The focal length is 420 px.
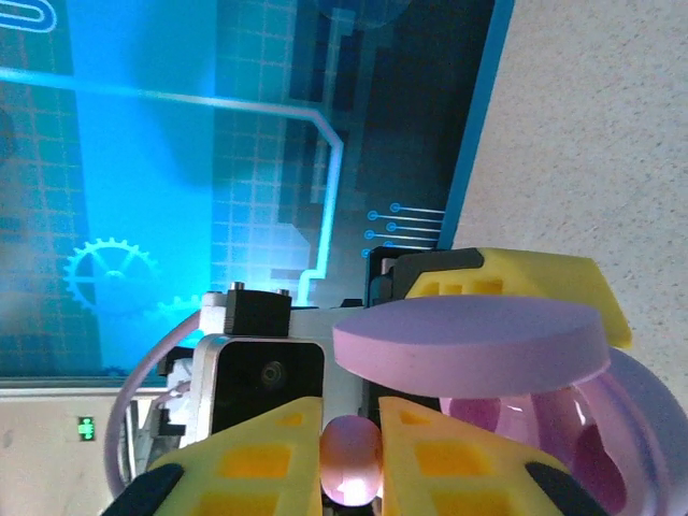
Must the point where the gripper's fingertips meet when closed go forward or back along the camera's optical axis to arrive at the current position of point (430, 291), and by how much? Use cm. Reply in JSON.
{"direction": "forward", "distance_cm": 3.9}

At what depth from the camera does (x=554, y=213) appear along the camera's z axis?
0.485 meters

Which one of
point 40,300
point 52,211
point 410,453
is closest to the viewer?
point 410,453

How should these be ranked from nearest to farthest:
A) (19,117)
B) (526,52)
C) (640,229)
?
(640,229) → (526,52) → (19,117)

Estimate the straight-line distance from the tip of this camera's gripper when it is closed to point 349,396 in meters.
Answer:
0.075

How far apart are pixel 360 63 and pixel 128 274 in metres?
0.521

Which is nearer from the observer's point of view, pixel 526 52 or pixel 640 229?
pixel 640 229

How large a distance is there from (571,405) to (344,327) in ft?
0.156

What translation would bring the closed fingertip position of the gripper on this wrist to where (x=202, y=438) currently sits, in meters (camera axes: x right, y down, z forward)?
(-0.045, 0.019, 0.036)

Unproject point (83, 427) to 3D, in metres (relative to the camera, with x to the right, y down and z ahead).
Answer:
(-2.649, 1.667, 4.206)

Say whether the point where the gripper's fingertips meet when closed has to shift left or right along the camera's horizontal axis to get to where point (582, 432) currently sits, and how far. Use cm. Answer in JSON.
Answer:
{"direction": "right", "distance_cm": 4.4}

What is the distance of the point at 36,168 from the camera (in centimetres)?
62.7

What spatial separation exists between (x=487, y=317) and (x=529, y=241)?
49.4 centimetres

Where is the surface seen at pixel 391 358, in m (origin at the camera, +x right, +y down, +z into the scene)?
(0.008, 0.016, 0.072)

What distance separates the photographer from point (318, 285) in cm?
79.5

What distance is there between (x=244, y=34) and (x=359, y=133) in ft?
0.741

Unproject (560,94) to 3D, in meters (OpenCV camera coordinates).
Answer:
(0.250, -0.196, 0.485)

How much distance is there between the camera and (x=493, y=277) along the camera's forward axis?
111 mm

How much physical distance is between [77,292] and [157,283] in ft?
0.432

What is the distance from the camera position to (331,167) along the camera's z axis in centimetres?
71.1

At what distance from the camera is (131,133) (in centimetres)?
63.3

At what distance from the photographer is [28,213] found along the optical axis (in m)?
0.651

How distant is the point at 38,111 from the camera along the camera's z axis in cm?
59.8

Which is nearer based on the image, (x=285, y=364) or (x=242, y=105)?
(x=285, y=364)

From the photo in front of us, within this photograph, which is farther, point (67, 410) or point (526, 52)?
point (67, 410)

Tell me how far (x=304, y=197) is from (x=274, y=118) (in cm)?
13.6

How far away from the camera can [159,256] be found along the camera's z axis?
0.717 meters
